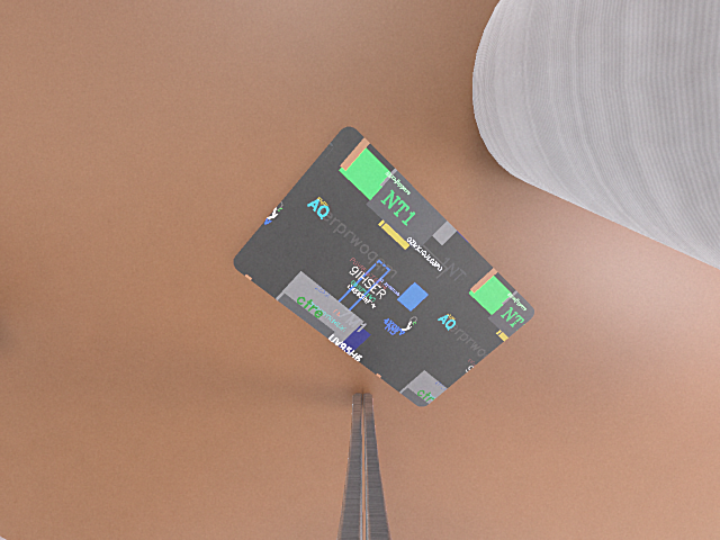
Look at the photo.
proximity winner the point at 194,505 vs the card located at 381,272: card located at 381,272
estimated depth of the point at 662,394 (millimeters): 124
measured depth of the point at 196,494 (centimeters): 13
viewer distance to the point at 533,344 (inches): 4
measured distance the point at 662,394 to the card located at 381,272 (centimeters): 12
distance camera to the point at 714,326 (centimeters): 11
